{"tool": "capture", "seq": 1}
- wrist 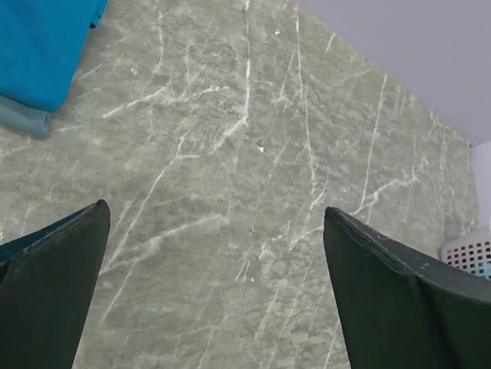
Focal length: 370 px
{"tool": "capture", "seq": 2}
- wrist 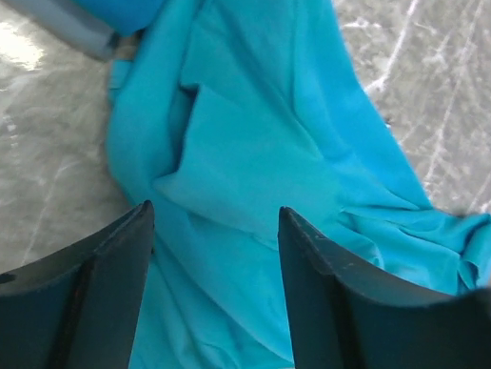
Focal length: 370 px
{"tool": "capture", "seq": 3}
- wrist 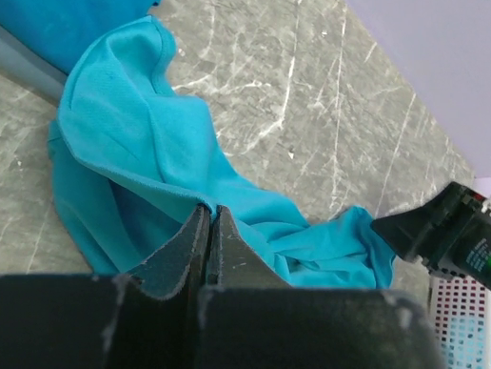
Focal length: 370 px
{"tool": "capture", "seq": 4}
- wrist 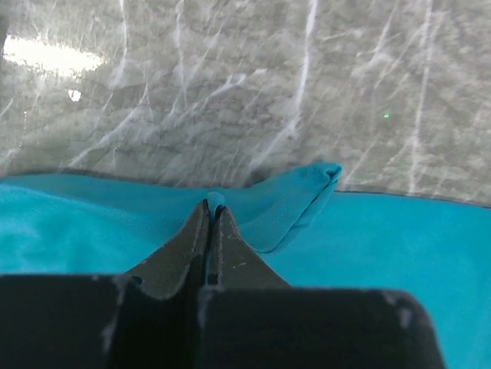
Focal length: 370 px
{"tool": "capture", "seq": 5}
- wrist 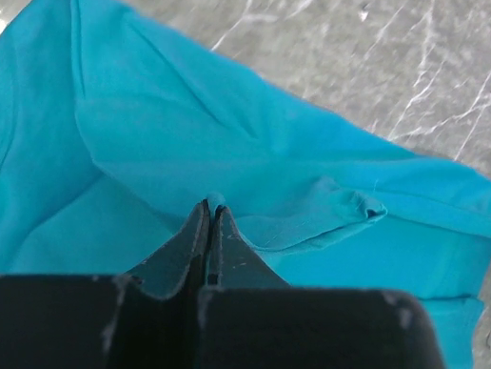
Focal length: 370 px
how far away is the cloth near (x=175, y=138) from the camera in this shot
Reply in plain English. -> Seen from the camera, the cloth near (x=175, y=138) lies at a depth of 9.8 inches.
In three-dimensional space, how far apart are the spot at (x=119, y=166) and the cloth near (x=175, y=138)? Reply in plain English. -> Between the spot at (x=119, y=166) and the cloth near (x=175, y=138), the distance is 1.6 inches.
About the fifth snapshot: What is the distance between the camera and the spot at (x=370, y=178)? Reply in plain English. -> The depth of the spot at (x=370, y=178) is 13.3 inches.
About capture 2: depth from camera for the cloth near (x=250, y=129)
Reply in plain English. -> Along the camera's viewing axis, the cloth near (x=250, y=129) is 8.8 inches out.
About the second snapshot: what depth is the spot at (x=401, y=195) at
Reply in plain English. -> The depth of the spot at (x=401, y=195) is 13.4 inches.
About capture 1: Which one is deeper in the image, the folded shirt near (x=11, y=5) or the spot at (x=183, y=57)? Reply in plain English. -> Comparing how far the spot at (x=183, y=57) and the folded shirt near (x=11, y=5) are from the camera, the farther is the spot at (x=183, y=57).
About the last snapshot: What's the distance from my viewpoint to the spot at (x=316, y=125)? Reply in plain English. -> The z-distance from the camera to the spot at (x=316, y=125) is 12.1 inches.
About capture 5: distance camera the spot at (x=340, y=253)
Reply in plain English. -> The camera sees the spot at (x=340, y=253) at a depth of 14.1 inches.
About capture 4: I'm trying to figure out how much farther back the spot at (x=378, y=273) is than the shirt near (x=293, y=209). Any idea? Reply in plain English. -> With the shirt near (x=293, y=209) set to zero depth, the spot at (x=378, y=273) sits at 2.6 inches.
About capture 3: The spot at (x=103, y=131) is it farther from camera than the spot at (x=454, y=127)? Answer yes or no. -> no
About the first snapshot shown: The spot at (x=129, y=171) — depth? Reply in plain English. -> The picture puts the spot at (x=129, y=171) at a depth of 13.9 inches.
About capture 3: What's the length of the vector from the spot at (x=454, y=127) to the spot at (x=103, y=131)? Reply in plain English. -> Going straight from the spot at (x=454, y=127) to the spot at (x=103, y=131) covers 30.1 inches.
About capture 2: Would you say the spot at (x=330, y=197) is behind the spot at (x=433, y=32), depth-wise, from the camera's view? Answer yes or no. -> no
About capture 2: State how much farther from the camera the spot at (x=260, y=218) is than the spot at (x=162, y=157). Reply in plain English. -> The depth of the spot at (x=260, y=218) minus the depth of the spot at (x=162, y=157) comes out to 1.5 inches.
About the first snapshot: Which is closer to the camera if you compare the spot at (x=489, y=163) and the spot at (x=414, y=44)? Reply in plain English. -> Out of the spot at (x=489, y=163) and the spot at (x=414, y=44), closest to the camera is the spot at (x=414, y=44).
